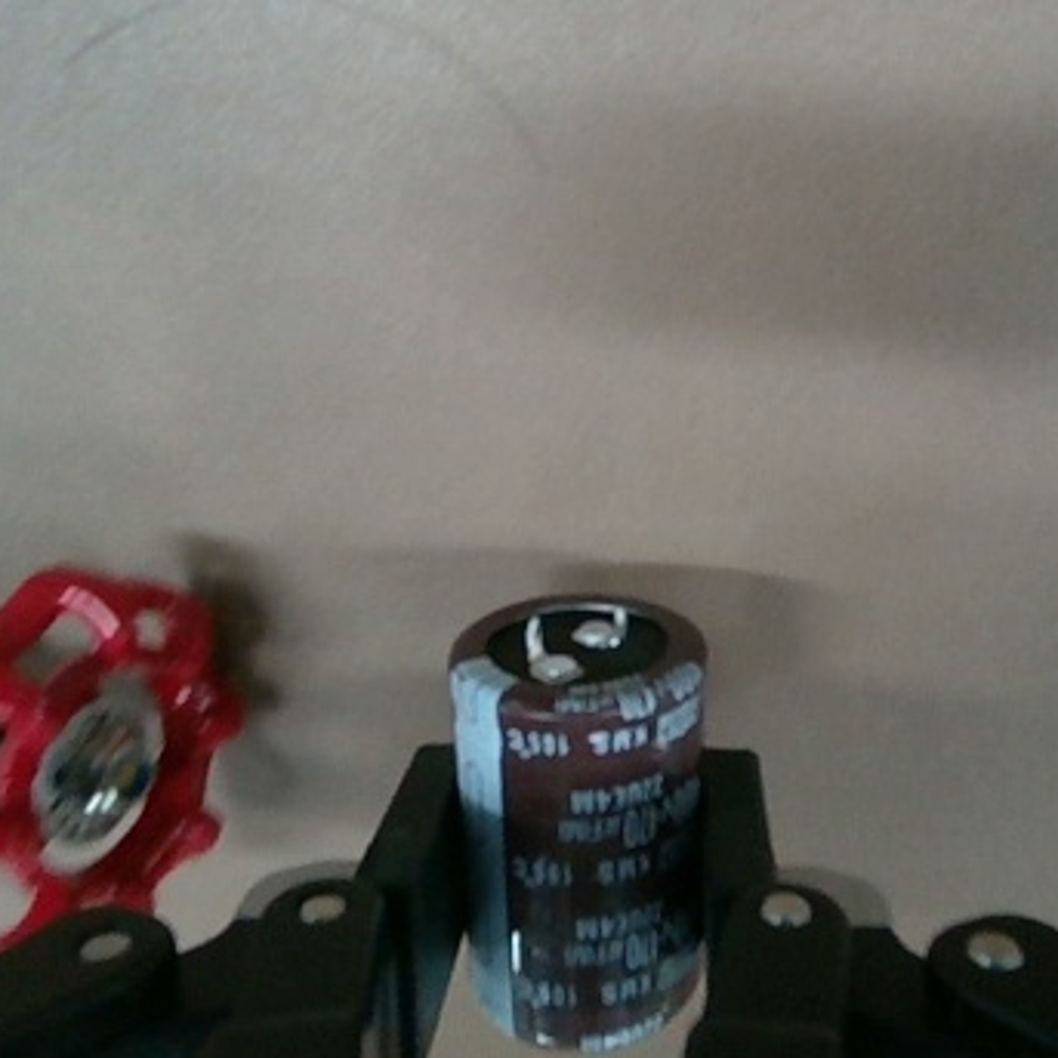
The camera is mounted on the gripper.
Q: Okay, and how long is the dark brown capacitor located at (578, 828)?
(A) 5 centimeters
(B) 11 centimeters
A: (A)
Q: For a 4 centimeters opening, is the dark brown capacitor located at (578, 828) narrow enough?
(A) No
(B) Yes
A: (B)
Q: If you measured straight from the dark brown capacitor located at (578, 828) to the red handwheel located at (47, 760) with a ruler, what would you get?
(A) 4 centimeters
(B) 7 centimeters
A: (B)
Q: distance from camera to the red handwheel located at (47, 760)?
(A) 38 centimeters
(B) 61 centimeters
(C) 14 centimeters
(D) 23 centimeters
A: (C)
